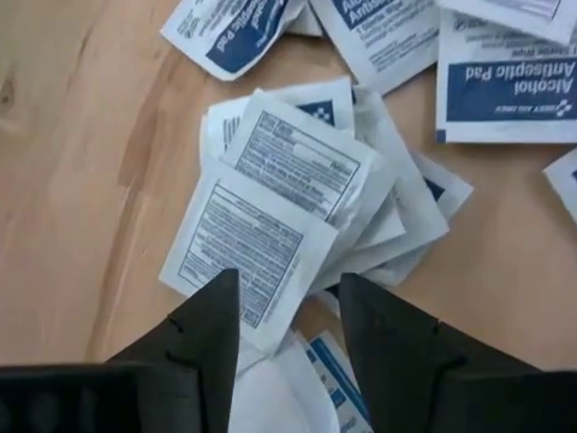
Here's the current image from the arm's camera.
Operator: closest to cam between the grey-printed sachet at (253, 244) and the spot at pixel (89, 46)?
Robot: the grey-printed sachet at (253, 244)
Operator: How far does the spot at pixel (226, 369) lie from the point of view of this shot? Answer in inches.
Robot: 3.3 in
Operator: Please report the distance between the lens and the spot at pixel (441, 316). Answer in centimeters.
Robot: 13.5 cm
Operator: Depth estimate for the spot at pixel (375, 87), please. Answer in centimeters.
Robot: 14.0 cm
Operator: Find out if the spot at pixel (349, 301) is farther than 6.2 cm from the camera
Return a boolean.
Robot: true
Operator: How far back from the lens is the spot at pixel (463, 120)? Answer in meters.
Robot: 0.130 m
